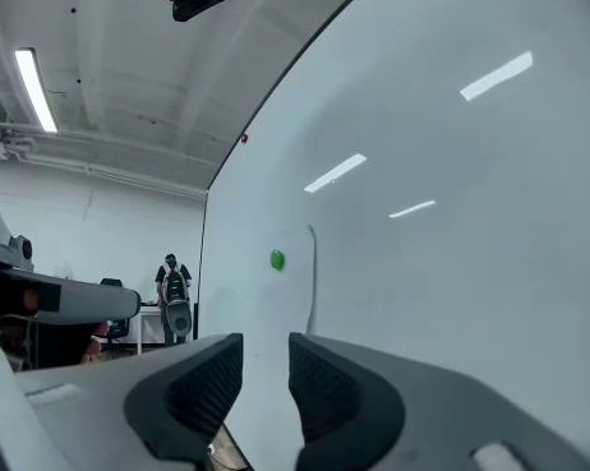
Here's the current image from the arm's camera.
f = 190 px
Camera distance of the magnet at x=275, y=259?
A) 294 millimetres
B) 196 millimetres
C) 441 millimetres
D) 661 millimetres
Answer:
A)
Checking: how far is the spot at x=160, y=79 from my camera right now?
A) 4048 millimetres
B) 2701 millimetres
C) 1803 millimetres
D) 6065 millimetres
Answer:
C)
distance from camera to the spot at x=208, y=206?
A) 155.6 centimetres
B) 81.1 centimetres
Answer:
B)
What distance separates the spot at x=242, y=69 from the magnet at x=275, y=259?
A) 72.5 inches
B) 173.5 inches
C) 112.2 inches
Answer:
C)
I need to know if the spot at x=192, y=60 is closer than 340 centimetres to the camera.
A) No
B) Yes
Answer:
B)
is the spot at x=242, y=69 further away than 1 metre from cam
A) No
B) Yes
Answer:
B)
